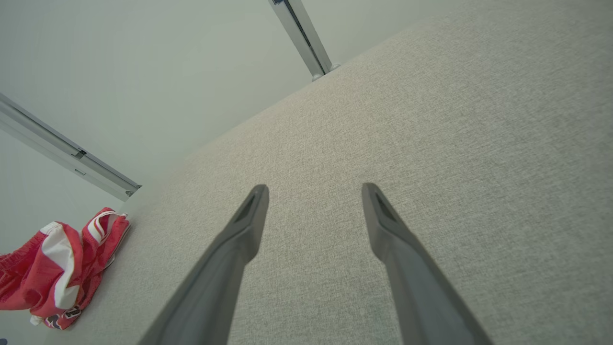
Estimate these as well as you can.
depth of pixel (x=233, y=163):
0.380 metres
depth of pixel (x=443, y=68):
0.261 metres
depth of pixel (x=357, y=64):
0.390 metres
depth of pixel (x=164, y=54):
0.739 metres
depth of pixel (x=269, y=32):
0.707 metres
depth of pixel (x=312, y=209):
0.232 metres
